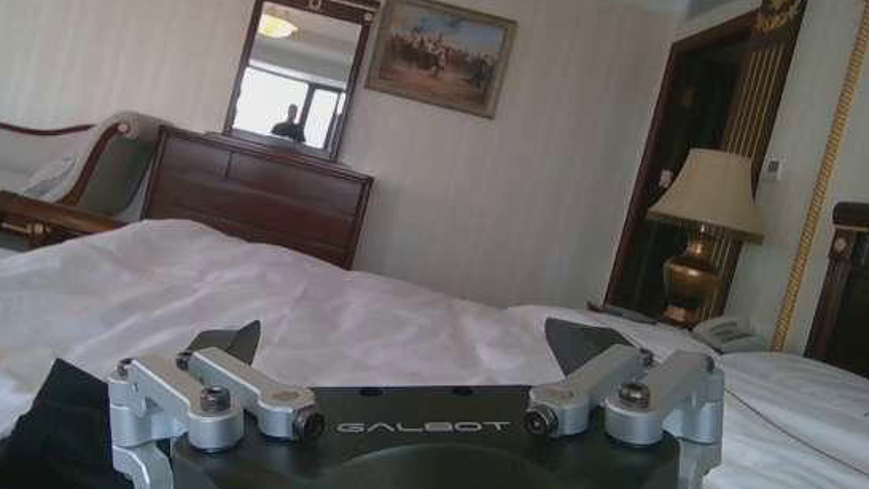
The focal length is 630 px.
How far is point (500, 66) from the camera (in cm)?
362.7
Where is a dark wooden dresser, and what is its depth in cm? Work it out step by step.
Location: (260, 195)
Edges: (153, 168), (361, 220)
Size in the image = sqrt((361 - 153)^2 + (220 - 168)^2) = 214 px
Actual size: about 109.0 cm
Distance = focal length * actual size / size in the image = 630 * 109.0 / 214 = 320.9 cm
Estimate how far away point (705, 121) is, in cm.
330.8
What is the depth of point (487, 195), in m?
3.653
